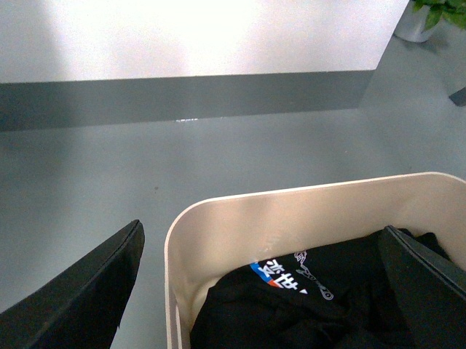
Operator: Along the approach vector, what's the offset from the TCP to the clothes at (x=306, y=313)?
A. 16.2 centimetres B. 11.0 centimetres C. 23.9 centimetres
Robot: A
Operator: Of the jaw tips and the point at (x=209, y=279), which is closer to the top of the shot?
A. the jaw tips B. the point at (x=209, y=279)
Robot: A
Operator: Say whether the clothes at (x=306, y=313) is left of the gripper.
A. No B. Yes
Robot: A
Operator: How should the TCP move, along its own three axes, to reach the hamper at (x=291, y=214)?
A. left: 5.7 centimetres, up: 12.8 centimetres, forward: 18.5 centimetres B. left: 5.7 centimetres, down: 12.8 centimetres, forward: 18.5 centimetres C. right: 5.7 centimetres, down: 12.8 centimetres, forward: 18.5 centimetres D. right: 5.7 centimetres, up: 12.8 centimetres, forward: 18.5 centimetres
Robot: C
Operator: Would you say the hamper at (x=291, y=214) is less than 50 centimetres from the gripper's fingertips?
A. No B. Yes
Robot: B
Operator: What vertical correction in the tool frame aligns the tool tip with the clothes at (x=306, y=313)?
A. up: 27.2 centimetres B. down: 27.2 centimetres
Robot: B
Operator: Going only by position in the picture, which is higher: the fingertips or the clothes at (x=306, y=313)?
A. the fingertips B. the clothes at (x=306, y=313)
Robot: A
